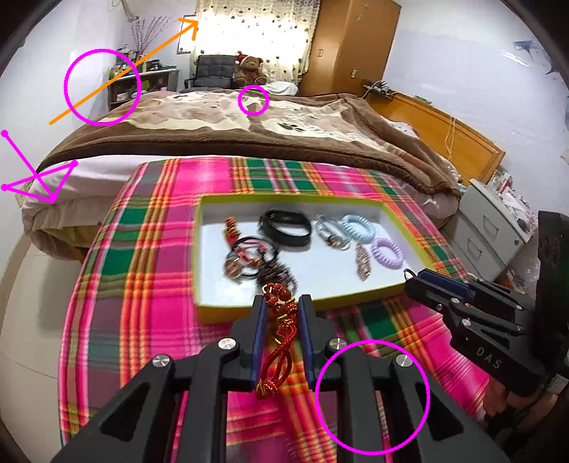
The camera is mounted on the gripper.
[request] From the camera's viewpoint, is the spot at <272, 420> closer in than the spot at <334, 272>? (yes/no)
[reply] yes
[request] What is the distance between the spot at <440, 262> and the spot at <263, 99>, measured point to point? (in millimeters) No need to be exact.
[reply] 1609
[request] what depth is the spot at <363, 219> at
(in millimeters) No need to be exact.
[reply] 318
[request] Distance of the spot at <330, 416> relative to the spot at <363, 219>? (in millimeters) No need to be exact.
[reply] 271
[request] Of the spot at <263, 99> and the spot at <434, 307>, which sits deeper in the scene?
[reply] spot at <263, 99>
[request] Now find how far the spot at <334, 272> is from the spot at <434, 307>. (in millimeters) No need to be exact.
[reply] 125
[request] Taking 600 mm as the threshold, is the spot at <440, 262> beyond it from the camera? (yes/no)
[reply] no
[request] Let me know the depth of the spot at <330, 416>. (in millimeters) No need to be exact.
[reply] 133
